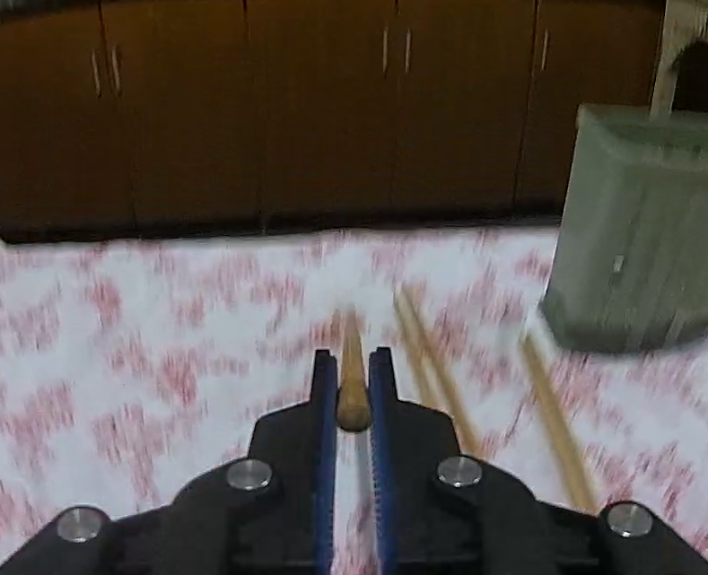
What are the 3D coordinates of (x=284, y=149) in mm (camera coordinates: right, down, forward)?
(-189, -375, 1462)

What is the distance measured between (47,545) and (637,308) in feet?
1.091

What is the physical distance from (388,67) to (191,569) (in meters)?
1.415

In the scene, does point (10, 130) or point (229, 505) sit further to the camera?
point (10, 130)

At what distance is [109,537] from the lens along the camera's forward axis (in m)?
0.072

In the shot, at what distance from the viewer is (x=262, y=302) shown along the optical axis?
1.251 feet

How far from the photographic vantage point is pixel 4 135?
1327 mm

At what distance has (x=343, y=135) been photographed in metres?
1.451

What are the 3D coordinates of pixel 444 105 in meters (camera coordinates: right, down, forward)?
(0.247, -0.489, 1.419)

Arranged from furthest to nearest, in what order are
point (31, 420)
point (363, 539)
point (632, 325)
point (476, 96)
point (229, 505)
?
point (476, 96), point (632, 325), point (31, 420), point (363, 539), point (229, 505)

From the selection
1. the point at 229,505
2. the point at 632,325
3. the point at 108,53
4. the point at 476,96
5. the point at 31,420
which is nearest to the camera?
the point at 229,505

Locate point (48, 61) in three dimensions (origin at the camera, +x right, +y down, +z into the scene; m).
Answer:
(-0.825, -0.585, 1.220)

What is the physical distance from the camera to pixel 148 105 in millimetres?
1338

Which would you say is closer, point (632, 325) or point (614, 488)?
point (614, 488)

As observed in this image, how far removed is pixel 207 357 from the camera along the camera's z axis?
0.338 m

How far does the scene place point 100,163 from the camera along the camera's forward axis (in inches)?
56.15

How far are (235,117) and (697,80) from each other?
136.9 cm

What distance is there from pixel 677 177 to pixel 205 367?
0.967 ft

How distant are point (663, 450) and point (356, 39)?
4.121ft

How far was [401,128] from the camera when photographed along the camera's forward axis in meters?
1.453

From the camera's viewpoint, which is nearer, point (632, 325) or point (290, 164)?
point (632, 325)

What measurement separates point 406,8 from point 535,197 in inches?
28.15

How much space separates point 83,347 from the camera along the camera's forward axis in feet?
1.108
